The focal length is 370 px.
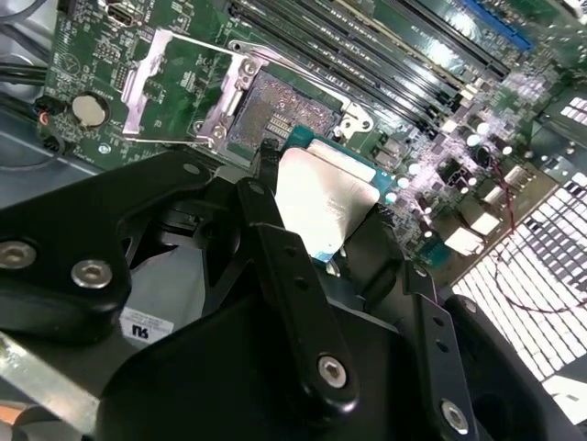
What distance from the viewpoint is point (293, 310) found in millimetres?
69

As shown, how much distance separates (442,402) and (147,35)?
0.757 feet

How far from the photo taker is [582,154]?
0.219 m

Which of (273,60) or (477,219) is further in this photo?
(477,219)

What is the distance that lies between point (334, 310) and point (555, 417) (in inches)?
2.14

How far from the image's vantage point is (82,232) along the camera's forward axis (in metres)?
0.067

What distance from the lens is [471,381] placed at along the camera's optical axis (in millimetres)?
96

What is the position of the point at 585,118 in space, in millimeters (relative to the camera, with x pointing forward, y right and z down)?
(210, 171, -59)

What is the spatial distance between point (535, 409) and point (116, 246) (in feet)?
0.316

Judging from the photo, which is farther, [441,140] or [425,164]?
[425,164]

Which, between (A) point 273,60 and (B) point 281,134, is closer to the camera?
(A) point 273,60

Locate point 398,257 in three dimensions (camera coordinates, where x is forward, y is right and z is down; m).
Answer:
(0.124, 0.036, 0.013)

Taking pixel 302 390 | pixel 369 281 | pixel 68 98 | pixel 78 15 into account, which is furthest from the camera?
pixel 68 98

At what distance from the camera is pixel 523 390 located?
0.278 ft

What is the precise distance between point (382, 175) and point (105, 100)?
187 mm

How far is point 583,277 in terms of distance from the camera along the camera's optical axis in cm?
18.9

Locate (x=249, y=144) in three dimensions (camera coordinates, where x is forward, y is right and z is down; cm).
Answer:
(24.4, -2.8, -4.9)

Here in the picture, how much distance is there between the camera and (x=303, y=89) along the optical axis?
0.739ft

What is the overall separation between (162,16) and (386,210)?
16.8 centimetres

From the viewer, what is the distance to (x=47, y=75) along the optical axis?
223mm

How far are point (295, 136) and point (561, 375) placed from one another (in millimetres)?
170

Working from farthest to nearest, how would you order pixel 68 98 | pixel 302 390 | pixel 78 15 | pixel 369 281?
pixel 68 98
pixel 78 15
pixel 369 281
pixel 302 390

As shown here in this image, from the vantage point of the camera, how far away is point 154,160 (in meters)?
0.098
